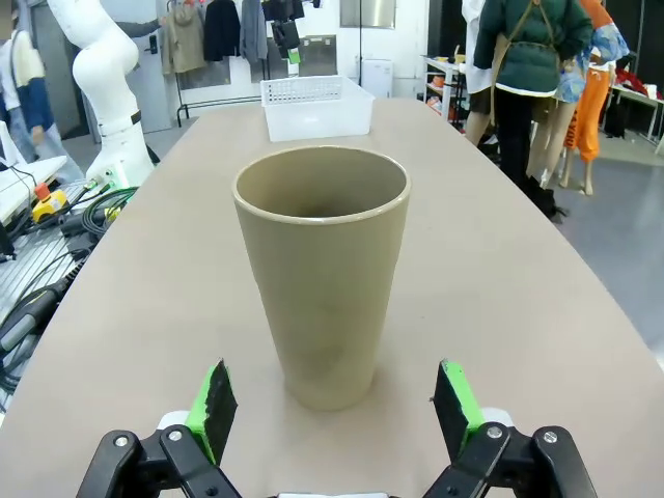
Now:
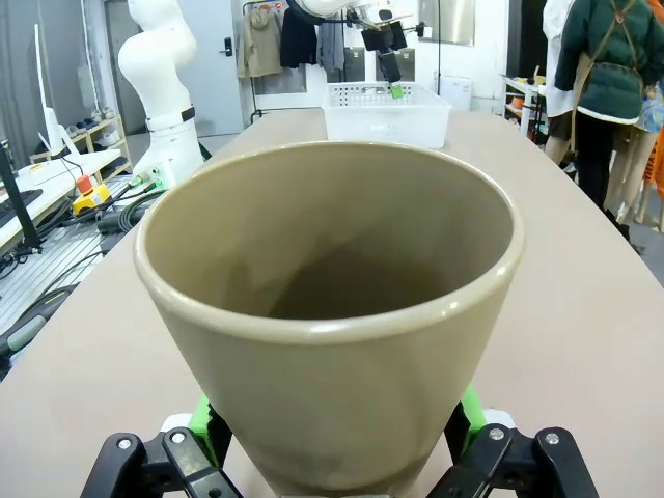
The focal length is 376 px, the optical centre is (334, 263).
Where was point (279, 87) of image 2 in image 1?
[204, 81]
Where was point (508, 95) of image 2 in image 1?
[430, 75]
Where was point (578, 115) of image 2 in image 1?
[496, 91]
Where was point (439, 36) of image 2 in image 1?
[360, 21]
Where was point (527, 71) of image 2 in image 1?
[448, 49]
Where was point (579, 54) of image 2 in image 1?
[497, 35]
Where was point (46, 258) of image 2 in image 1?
[14, 266]
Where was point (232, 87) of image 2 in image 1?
[158, 84]
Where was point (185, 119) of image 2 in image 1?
[134, 123]
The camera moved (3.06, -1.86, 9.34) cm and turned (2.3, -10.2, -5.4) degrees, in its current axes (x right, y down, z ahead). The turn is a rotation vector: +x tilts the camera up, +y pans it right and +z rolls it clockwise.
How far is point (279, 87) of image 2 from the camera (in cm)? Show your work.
Same point in image 1: (204, 81)
Lens distortion: too large to triangulate
Depth ≈ 364.2 cm
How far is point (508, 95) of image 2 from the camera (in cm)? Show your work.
Same point in image 1: (430, 75)
Lens distortion: too large to triangulate
Depth ≈ 271.3 cm
